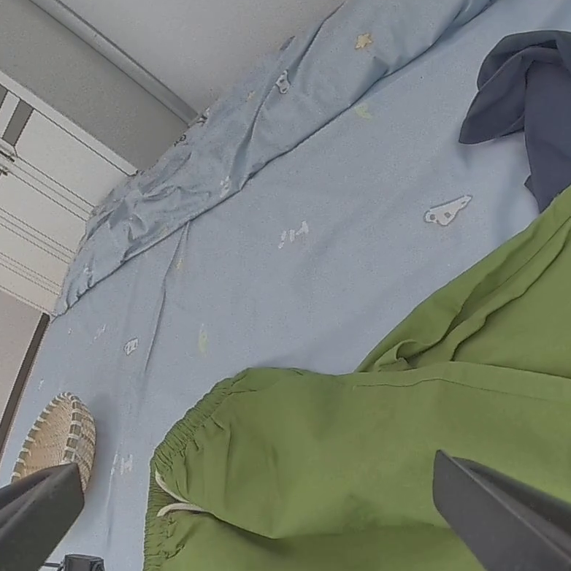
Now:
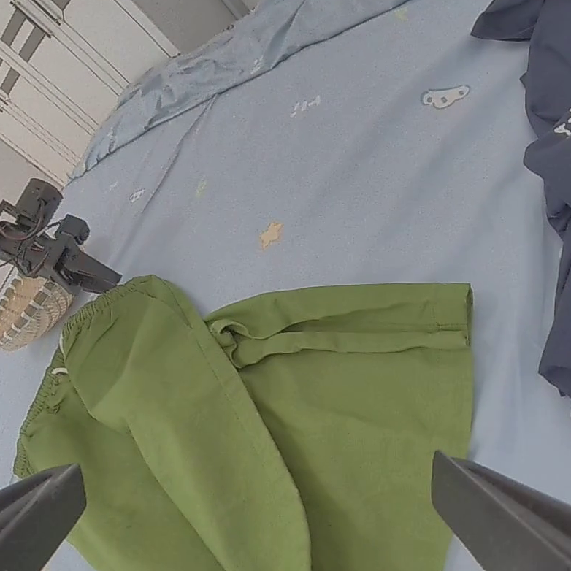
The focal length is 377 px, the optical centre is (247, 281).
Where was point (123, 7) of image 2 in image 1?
[73, 135]
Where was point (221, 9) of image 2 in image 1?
[171, 118]
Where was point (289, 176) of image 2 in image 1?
[298, 330]
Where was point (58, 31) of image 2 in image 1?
[14, 168]
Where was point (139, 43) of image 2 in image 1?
[96, 168]
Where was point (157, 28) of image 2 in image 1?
[111, 150]
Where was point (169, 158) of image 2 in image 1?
[156, 300]
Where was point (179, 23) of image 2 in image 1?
[131, 140]
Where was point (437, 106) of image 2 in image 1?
[440, 232]
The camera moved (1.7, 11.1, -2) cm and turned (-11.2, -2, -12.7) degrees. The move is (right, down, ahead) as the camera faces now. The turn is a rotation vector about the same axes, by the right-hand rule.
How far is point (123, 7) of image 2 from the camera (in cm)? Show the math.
Same point in image 1: (73, 135)
Lens distortion: too large to triangulate
Depth by eye: about 120.0 cm
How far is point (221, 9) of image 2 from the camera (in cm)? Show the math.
Same point in image 1: (171, 118)
Lens distortion: too large to triangulate
Depth by eye: about 151.5 cm
